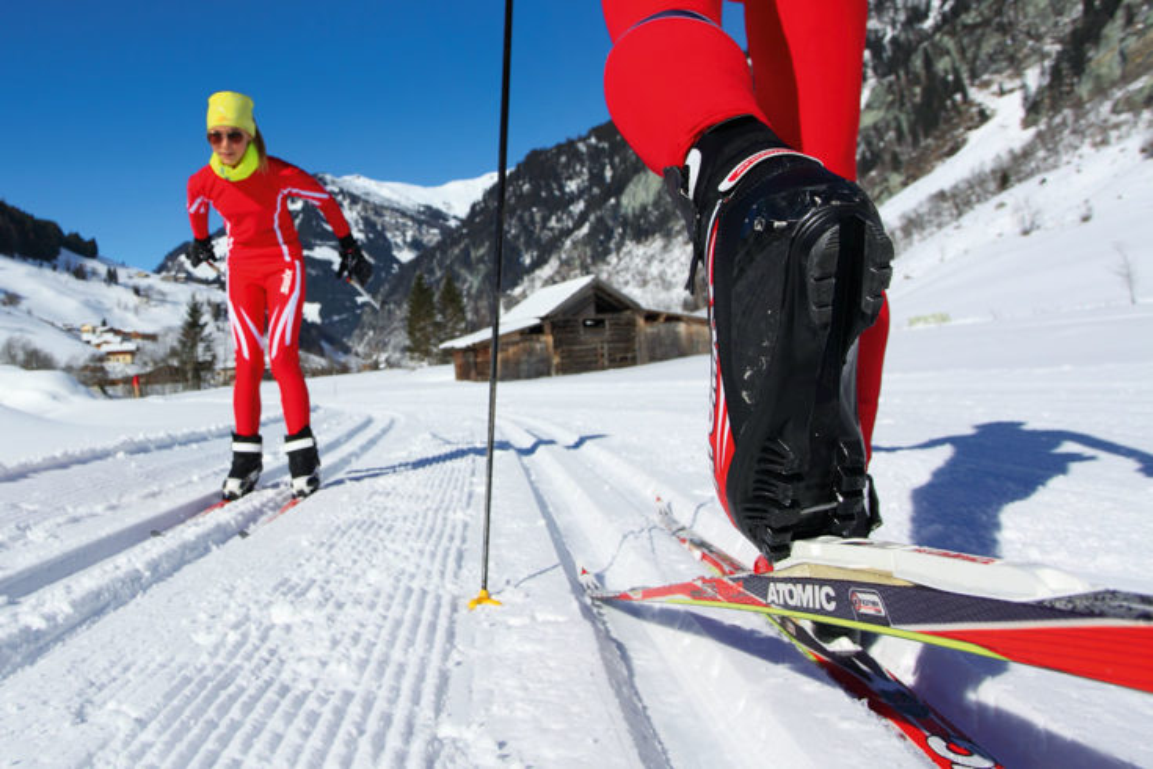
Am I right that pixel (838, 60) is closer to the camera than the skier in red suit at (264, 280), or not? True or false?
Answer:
true
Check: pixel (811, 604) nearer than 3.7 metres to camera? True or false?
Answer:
true
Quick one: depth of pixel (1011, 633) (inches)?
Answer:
75.1 inches
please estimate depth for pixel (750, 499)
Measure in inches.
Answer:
81.0 inches
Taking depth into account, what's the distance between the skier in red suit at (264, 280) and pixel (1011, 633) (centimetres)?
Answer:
295.4 centimetres
